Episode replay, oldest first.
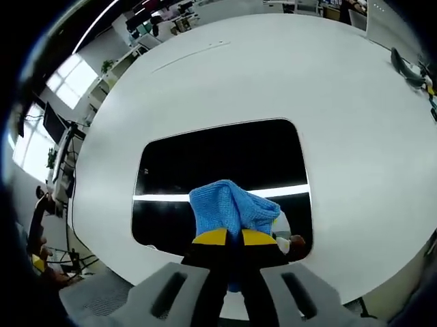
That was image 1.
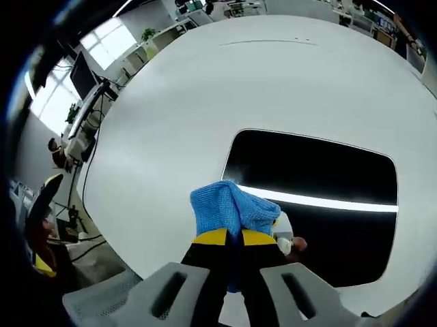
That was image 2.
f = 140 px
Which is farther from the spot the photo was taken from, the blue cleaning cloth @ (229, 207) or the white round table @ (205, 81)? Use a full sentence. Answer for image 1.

From the camera's viewpoint, the farther of the blue cleaning cloth @ (229, 207) and the white round table @ (205, 81) is the white round table.

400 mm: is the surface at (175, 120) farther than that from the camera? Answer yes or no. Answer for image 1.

No

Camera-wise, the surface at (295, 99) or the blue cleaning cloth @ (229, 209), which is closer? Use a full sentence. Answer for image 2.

Of the surface at (295, 99) and the blue cleaning cloth @ (229, 209), nearest the camera position is the blue cleaning cloth @ (229, 209).

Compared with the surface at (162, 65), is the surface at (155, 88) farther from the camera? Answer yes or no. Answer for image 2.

No

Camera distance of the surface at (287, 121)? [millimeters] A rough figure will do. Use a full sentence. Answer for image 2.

The camera depth at the surface at (287, 121) is 162 mm.

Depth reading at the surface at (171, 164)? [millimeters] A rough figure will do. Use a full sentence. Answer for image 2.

The surface at (171, 164) appears at a camera distance of 189 mm.

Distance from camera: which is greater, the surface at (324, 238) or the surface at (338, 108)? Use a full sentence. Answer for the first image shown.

Between the surface at (324, 238) and the surface at (338, 108), the object deeper in the scene is the surface at (338, 108).

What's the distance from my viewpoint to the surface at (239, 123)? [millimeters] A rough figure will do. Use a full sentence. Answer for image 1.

The surface at (239, 123) has a depth from the camera of 173 mm.

